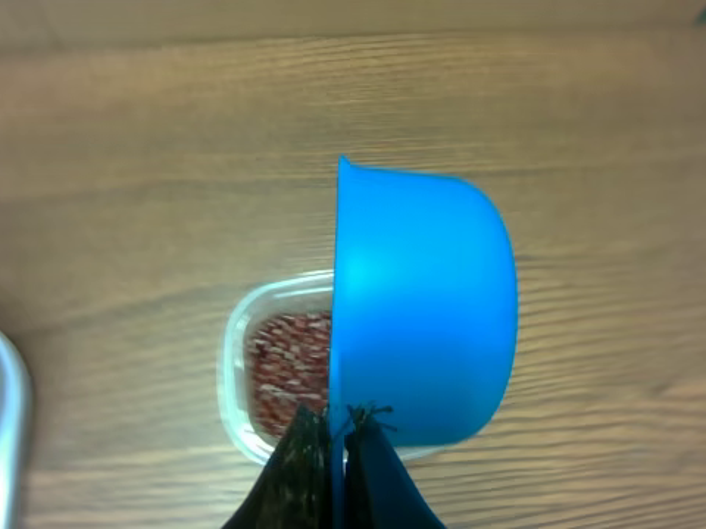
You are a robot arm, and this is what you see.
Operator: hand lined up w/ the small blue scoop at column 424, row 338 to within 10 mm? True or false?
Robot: False
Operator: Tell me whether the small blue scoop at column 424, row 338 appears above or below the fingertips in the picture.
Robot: Above
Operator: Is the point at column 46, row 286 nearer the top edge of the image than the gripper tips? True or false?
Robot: True
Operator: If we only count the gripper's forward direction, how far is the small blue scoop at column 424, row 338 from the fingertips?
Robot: 18 mm
